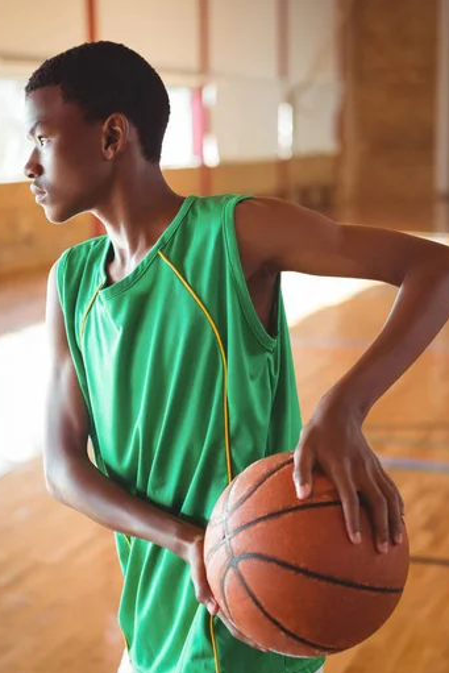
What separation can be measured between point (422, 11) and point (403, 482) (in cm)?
1623

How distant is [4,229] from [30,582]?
7.56 metres

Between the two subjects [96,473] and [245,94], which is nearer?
[96,473]

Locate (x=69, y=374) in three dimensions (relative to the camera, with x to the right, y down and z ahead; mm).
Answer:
(-250, 61, 1689)

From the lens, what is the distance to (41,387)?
606cm

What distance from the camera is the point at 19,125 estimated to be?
1099 centimetres

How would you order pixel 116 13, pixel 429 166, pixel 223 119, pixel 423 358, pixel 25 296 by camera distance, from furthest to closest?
1. pixel 429 166
2. pixel 223 119
3. pixel 116 13
4. pixel 25 296
5. pixel 423 358

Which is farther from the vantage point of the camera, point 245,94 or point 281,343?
point 245,94

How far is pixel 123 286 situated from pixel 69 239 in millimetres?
10399

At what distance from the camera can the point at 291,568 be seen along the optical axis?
1.32 metres

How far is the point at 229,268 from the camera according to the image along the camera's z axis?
1.46m

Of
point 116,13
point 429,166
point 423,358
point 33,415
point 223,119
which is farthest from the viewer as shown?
point 429,166

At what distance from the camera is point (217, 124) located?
1484cm

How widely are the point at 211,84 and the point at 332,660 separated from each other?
12.2 metres

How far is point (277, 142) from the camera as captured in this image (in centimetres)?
1687

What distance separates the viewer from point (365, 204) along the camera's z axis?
60.5ft

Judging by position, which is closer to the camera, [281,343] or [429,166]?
[281,343]

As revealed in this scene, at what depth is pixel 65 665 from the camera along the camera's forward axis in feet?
9.77

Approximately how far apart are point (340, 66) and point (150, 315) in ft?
59.4

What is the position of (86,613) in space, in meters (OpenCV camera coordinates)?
(-0.44, 0.87, 3.30)

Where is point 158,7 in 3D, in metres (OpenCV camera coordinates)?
(-0.81, -4.03, 12.92)

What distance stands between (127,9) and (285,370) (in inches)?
452

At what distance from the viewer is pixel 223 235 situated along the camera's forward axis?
4.82 feet
